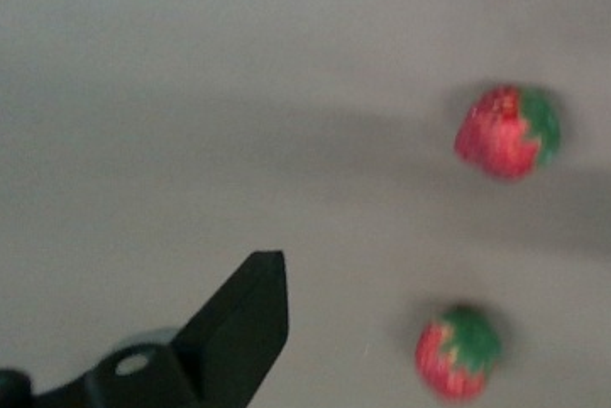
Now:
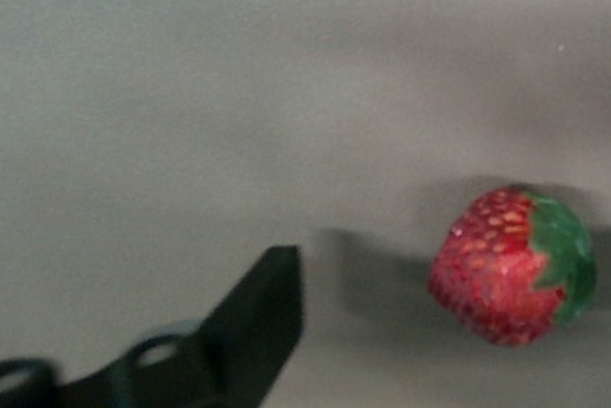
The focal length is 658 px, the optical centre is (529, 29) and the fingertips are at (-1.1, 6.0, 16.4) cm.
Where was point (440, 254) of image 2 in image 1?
[461, 129]
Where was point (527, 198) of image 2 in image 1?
[516, 92]
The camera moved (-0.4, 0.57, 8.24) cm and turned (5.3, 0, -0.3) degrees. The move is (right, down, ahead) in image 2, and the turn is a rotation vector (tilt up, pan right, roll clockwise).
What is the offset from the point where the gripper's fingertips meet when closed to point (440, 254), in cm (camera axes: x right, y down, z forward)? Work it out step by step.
Match in image 1: (461, 129)
Lens distortion: small
Without the rotation = (461, 129) rotated by (-5.3, 0, 0.3) degrees = (459, 192)
Disparity in y = 192 − 254 = -62 px
Pixels from centre = 192 − 29 = 163 px
Depth = (focal length × move down − pixels from centre × move ahead) ÷ disparity = (658 × 0.57 − 163 × 8.24) ÷ (-62) = (375.06 − 1343.12) ÷ (-62) = -968.06 ÷ (-62) = 15.6 cm
Right of the camera = (x − centre x) × depth ÷ focal length = (440 − 529) × 15.6 ÷ 658 = -2.1 cm
Down from the camera = (y − centre y) × depth ÷ focal length = (254 − 29) × 15.6 ÷ 658 = 5.3 cm
From the fingertips = (right, down, depth) − fingertips = (-2.1, 5.3, 15.6) − (-1.1, 6.0, 16.4) = (-1.0, -0.7, -0.8) cm
Would the fingertips close on that exact spot? yes
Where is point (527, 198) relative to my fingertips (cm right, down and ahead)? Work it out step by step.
Match in image 1: (516, 92)
Lens distortion: small
Without the rotation = (516, 92) rotated by (-5.3, 0, 0.3) degrees = (515, 154)
Disparity in y = 154 − 198 = -44 px
Pixels from centre = 154 − 29 = 125 px
Depth = (focal length × move down − pixels from centre × move ahead) ÷ disparity = (658 × 0.57 − 125 × 8.24) ÷ (-44) = (375.06 − 1030) ÷ (-44) = -654.94 ÷ (-44) = 14.9 cm
Right of the camera = (x − centre x) × depth ÷ focal length = (527 − 529) × 14.9 ÷ 658 = 0.0 cm
Down from the camera = (y − centre y) × depth ÷ focal length = (198 − 29) × 14.9 ÷ 658 = 3.8 cm
From the fingertips = (right, down, depth) − fingertips = (0.0, 3.8, 14.9) − (-1.1, 6.0, 16.4) = (1.1, -2.2, -1.5) cm
Would the fingertips close on that exact spot? no
